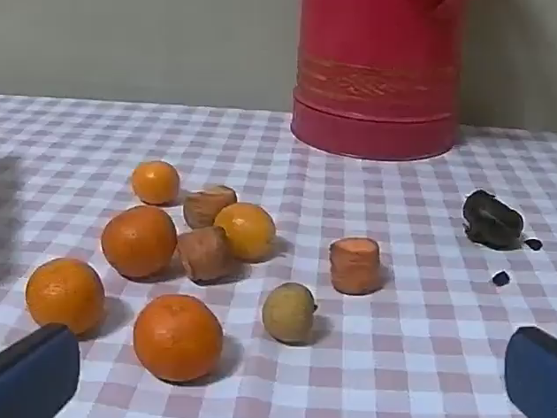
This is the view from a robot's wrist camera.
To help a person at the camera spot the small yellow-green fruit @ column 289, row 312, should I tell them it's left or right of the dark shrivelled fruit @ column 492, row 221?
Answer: left
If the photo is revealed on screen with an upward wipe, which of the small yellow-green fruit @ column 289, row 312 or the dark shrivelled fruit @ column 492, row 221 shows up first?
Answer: the small yellow-green fruit
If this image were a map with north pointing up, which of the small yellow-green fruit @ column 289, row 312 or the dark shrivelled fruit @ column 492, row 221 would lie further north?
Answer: the dark shrivelled fruit
